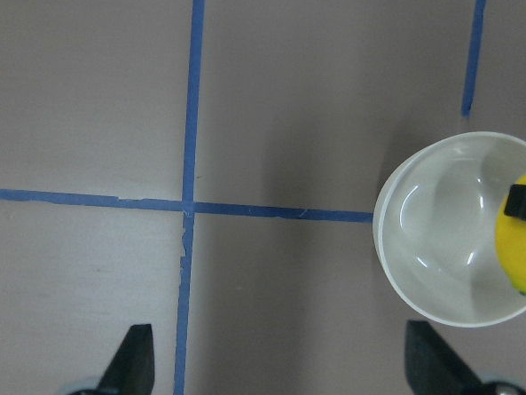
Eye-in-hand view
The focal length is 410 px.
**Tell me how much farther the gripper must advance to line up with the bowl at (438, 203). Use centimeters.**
About 22.2 centimeters

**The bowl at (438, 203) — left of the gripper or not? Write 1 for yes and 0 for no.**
0

